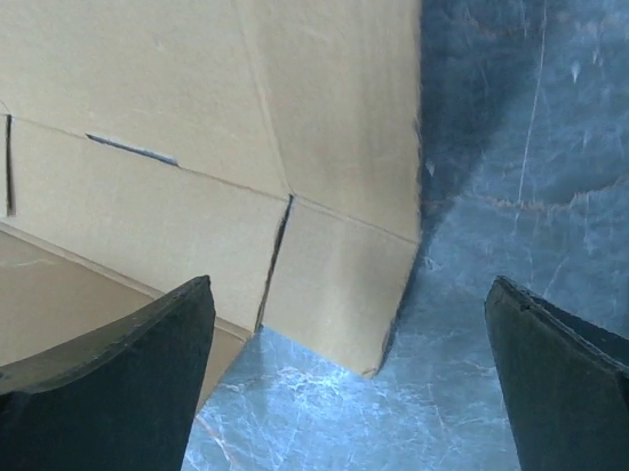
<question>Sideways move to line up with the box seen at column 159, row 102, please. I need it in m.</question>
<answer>Roughly 0.076 meters to the left.</answer>
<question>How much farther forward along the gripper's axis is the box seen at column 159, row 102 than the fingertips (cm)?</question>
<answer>8.2 centimeters or so.</answer>
